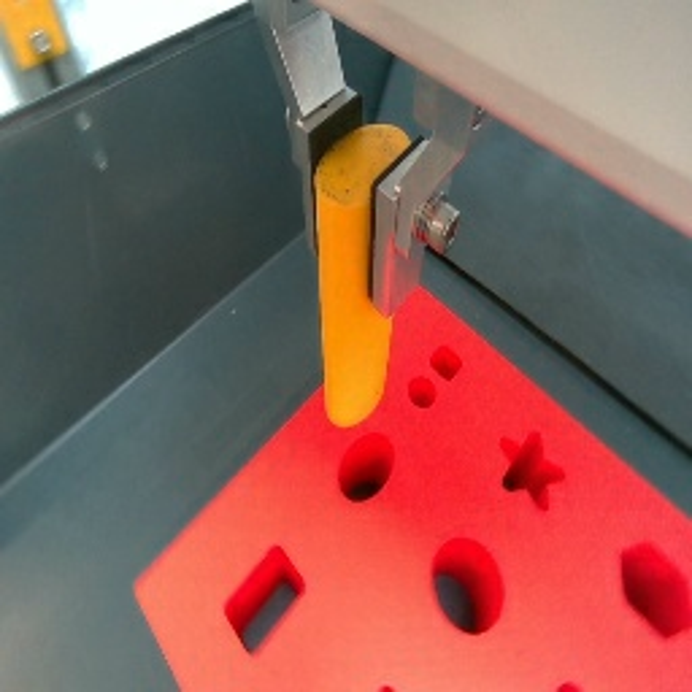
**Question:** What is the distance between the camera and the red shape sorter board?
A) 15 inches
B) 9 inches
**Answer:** B)

